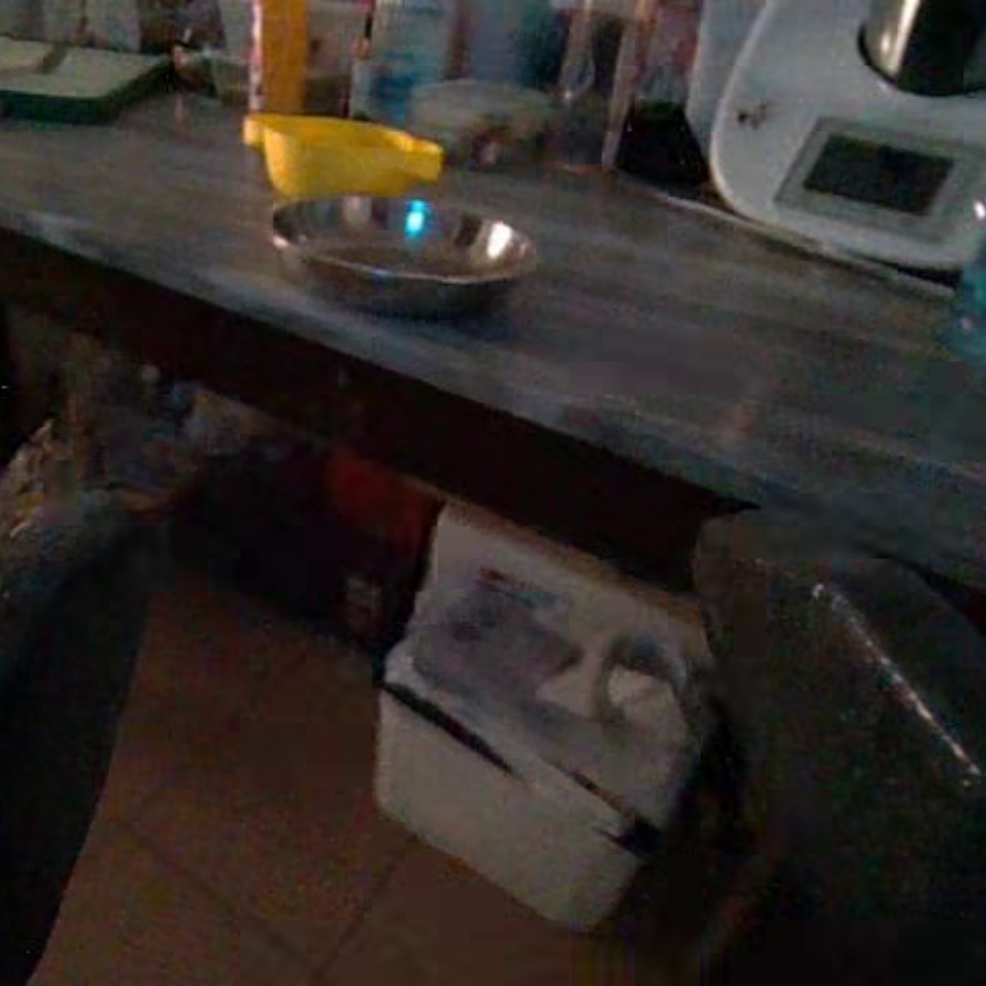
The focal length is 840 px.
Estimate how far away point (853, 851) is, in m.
0.070
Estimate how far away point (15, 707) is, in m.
0.064
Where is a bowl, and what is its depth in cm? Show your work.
Pixel: (420, 257)
Opposite edges: (280, 252), (535, 262)
Size in the image = sqrt((535 - 280)^2 + (262 - 252)^2) = 255 px
Actual size: about 13.8 cm
Distance = focal length * actual size / size in the image = 840 * 13.8 / 255 = 45.5 cm
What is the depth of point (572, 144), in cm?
83.6
